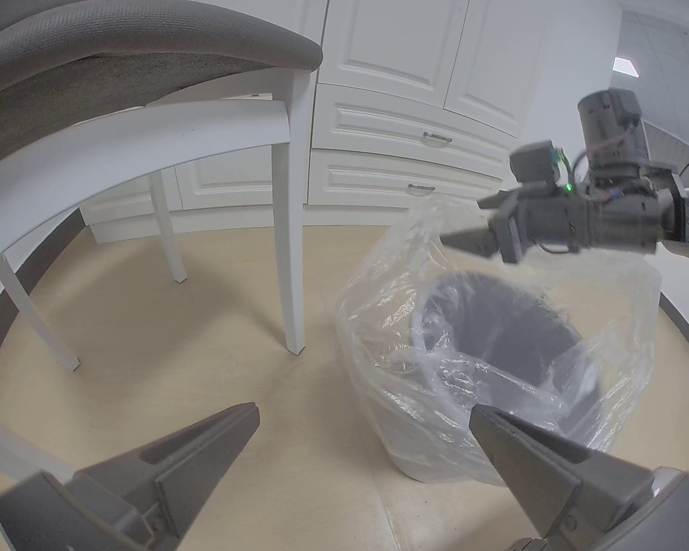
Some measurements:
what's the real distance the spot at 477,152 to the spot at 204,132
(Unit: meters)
0.903 m.
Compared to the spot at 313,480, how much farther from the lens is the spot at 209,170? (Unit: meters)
0.357 m.
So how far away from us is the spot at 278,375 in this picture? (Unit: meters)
0.378 m.
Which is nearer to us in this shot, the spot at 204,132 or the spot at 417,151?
The spot at 204,132.
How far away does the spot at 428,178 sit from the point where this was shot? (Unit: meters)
0.776 m.
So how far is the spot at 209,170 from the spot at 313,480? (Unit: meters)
0.770 m.
